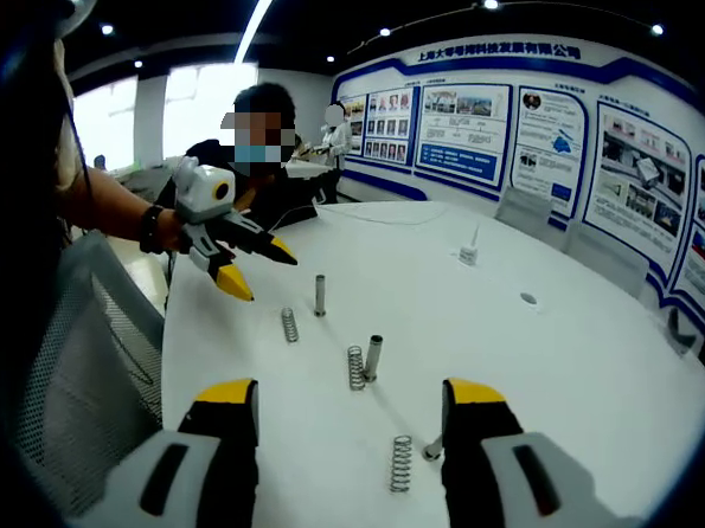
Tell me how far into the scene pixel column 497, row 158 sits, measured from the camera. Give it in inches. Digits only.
73.4
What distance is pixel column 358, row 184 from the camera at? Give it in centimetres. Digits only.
390.5
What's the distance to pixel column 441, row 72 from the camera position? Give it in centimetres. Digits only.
203.3
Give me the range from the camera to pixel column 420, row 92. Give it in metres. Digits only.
2.385
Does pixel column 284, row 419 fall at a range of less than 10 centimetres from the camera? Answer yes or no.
no
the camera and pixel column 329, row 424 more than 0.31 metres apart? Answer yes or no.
no
